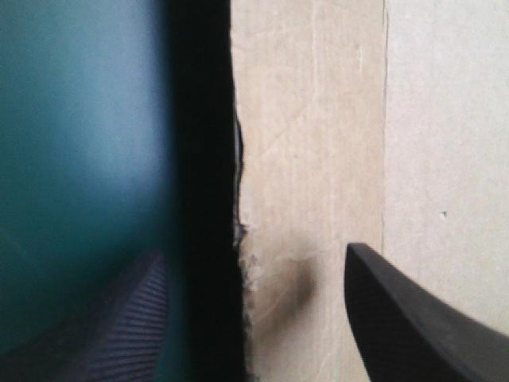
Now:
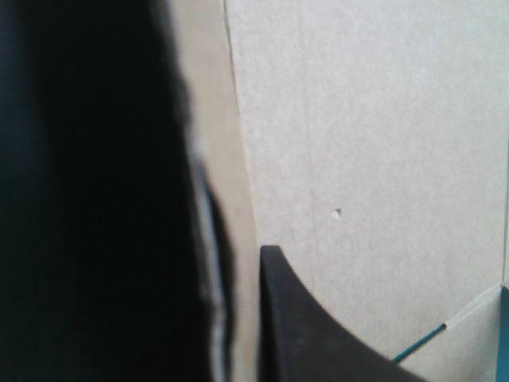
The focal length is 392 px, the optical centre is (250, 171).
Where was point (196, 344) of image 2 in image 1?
on the gripper
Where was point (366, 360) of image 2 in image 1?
on the gripper
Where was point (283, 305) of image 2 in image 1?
on the gripper
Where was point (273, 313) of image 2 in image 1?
on the gripper
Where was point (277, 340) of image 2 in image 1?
on the gripper
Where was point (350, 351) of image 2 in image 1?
on the gripper
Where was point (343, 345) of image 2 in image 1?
on the gripper
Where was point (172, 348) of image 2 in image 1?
on the gripper
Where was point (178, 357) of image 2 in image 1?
on the gripper
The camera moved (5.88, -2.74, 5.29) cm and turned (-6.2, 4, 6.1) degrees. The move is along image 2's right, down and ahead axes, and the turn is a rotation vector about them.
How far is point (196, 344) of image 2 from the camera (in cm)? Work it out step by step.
In image 1: it moves with the camera, so can't triangulate
Depth by eye ≈ 7.0 cm
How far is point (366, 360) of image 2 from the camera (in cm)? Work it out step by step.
In image 1: it moves with the camera, so can't triangulate
Depth by eye ≈ 6.2 cm
